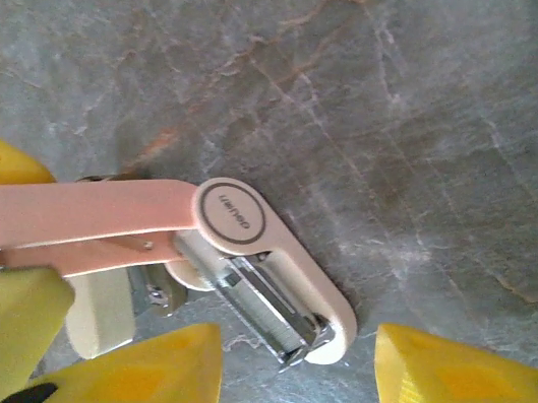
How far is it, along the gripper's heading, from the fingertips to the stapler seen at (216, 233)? The approach depth from the fingertips to the stapler is about 0.9 inches.
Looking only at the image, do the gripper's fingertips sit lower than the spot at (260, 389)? Nope.
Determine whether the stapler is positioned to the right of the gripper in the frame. Nope
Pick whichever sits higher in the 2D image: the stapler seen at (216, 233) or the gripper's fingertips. The stapler seen at (216, 233) is higher in the 2D image.
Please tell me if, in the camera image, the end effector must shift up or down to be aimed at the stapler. Seen from the hand camera, aiming at the stapler calls for a shift up.
